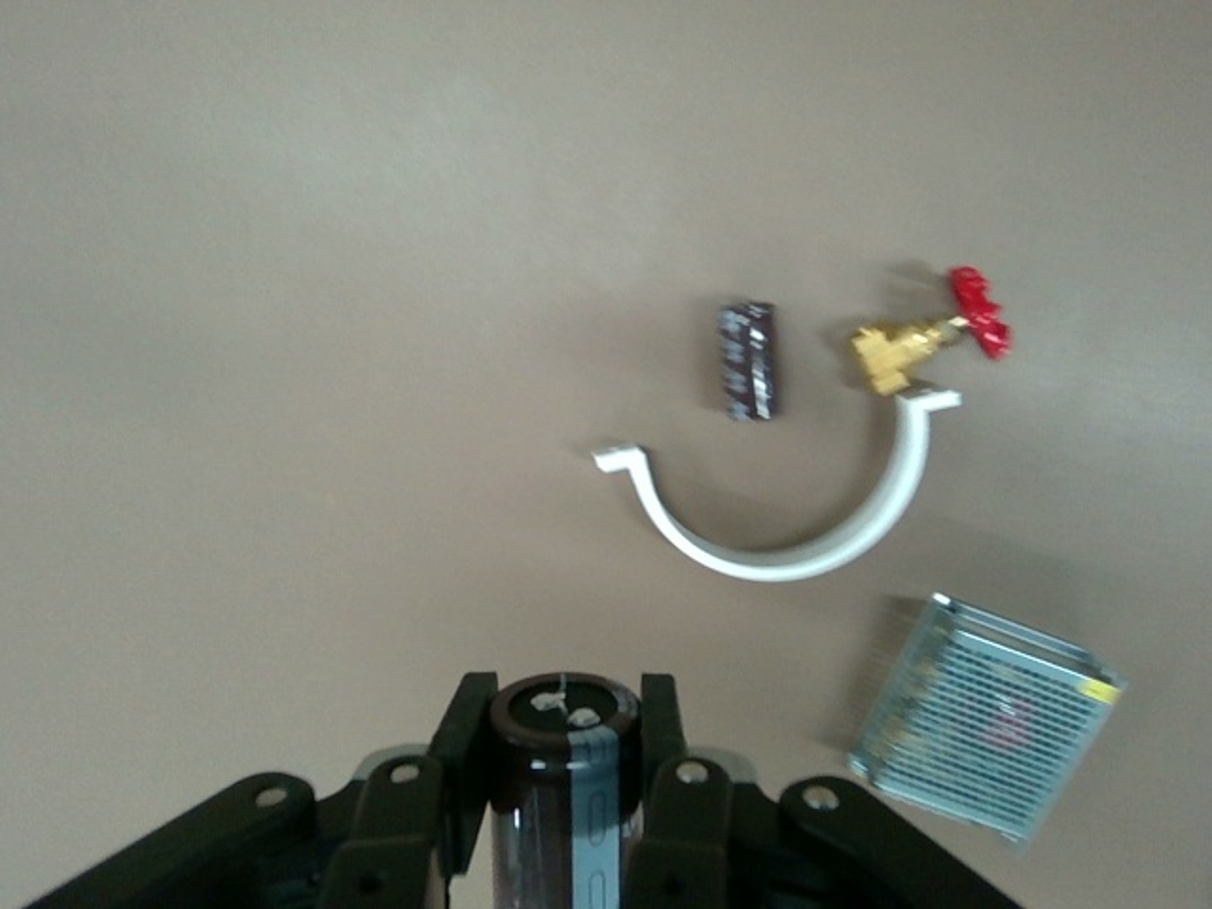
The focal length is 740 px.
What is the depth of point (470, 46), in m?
0.382
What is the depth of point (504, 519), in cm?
44.5
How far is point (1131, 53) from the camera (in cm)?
36.8
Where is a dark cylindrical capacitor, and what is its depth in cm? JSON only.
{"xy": [747, 322], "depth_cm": 38.5}
